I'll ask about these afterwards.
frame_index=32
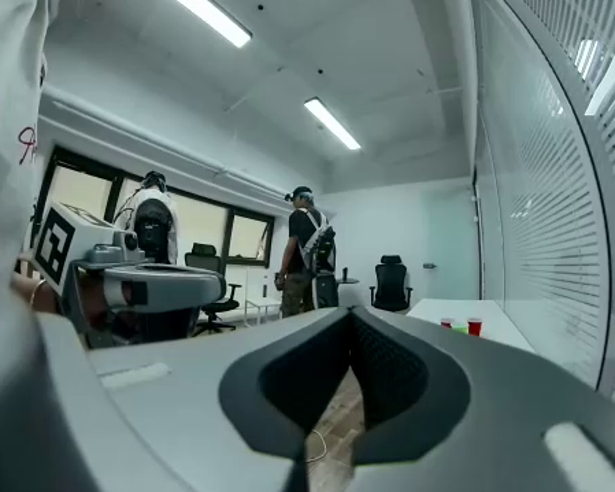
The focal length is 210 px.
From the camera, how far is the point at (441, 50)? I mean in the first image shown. 1.52 metres.
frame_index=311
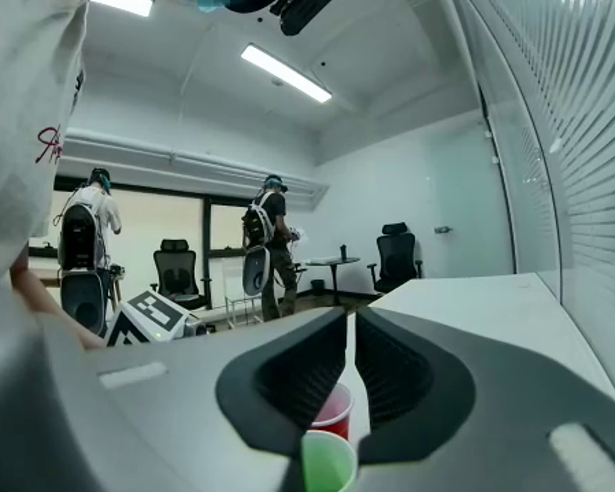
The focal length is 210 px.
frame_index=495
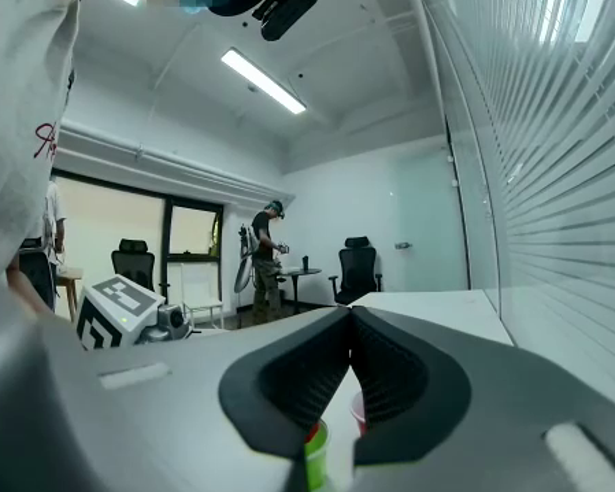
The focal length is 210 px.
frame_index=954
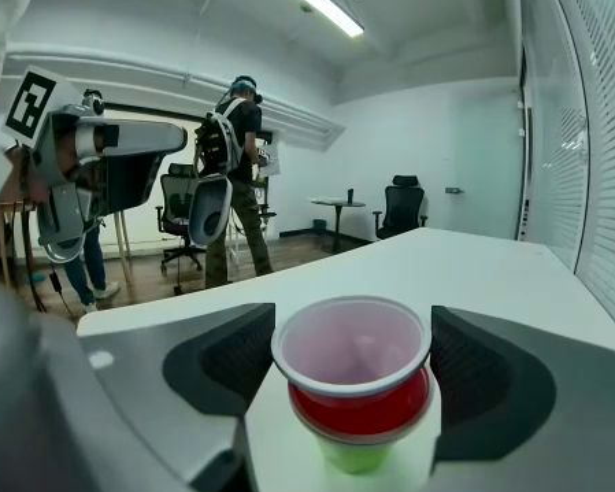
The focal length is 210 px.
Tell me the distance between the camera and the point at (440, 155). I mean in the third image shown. 2.31 metres.
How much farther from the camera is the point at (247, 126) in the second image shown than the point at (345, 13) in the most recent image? 1.85 metres.
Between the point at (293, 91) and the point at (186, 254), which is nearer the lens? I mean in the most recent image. The point at (186, 254).
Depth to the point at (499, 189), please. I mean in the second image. 1.74 metres.
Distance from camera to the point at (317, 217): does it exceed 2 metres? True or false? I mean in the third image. True.
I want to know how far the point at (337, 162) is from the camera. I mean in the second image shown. 3.72 metres.
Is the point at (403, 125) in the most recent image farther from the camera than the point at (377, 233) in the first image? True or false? False.
